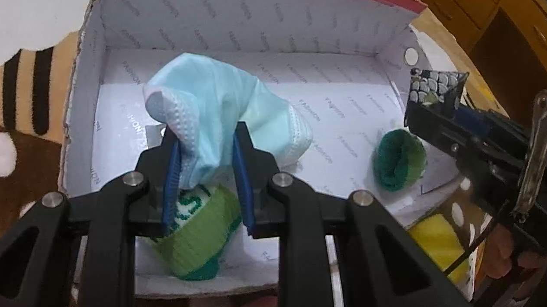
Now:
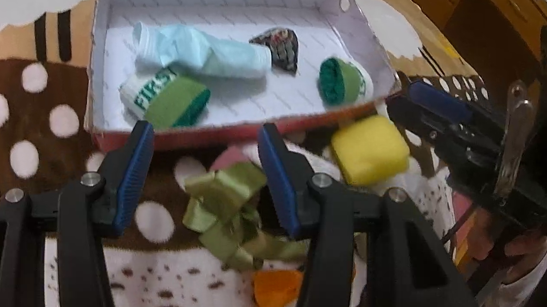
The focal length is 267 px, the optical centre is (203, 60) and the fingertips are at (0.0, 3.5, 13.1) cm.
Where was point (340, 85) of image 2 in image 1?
[403, 168]
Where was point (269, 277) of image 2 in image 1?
out of view
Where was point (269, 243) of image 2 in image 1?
out of view
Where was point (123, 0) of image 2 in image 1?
[124, 39]
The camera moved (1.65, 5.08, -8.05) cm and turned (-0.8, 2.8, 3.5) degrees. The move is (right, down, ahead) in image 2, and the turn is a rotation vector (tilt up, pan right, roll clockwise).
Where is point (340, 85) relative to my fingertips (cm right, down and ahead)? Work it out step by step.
In image 1: (403, 168)
Lens distortion: too large to triangulate
Depth by eye ≈ 22.6 cm
Right of the camera ≈ 12.9 cm
Down from the camera ≈ 2.3 cm
Offset = (right, down, depth) - fingertips = (12.9, 2.3, 22.6) - (0.0, 3.5, 13.1) = (12.9, -1.2, 9.5) cm
Between the fingers? no
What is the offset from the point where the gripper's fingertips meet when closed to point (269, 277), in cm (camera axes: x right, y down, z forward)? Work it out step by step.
In image 1: out of view, so can't triangulate
Depth by eye ≈ 12.1 cm
Right of the camera ≈ 4.1 cm
Down from the camera ≈ 13.5 cm
Offset = (right, down, depth) - fingertips = (4.1, 13.5, 12.1) - (0.0, 3.5, 13.1) = (4.1, 10.0, -1.0) cm
Between the fingers? no
